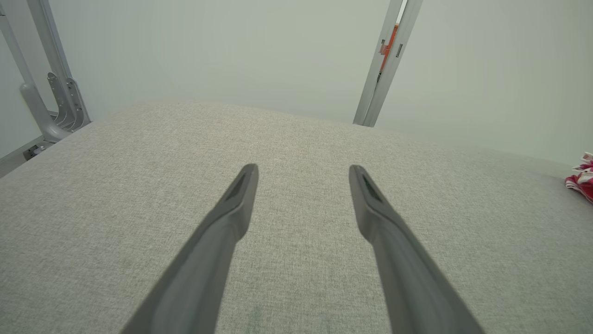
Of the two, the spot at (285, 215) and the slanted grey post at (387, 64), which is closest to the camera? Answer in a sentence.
Of the spot at (285, 215) and the slanted grey post at (387, 64), the camera is closer to the spot at (285, 215).
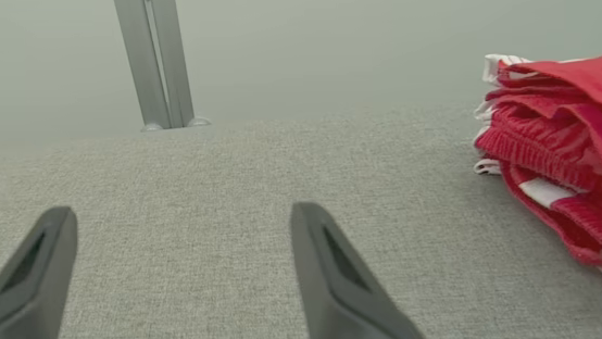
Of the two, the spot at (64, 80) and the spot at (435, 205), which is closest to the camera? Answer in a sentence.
Of the spot at (64, 80) and the spot at (435, 205), the camera is closer to the spot at (435, 205).
